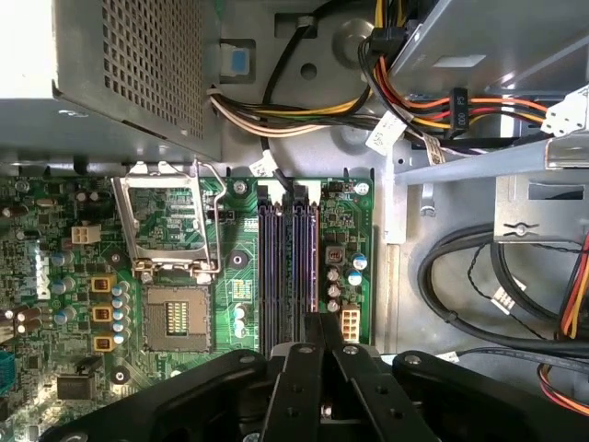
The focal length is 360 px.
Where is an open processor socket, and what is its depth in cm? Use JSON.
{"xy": [176, 318], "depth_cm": 22.3}
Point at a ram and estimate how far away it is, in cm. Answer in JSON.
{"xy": [301, 267], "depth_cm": 21.3}
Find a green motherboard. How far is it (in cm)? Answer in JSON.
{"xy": [54, 276], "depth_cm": 22.1}
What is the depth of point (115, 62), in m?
0.096
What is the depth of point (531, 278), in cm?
22.9
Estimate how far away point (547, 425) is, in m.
0.076
